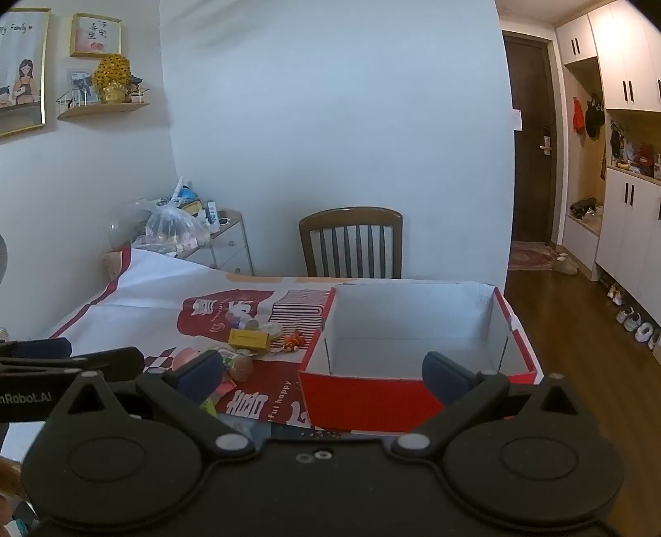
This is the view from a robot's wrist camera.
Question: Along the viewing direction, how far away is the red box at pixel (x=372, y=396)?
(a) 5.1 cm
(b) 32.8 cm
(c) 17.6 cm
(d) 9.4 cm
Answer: (b)

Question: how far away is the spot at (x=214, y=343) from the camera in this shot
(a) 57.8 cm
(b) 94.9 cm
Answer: (a)

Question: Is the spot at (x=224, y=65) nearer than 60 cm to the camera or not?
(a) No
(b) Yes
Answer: (a)

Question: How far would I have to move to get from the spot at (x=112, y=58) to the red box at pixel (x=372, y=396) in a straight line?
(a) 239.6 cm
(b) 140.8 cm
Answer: (b)

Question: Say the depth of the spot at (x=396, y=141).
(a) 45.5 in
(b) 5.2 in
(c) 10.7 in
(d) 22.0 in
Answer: (a)

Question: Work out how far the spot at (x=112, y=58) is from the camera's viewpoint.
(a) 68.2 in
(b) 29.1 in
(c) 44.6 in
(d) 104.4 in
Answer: (b)

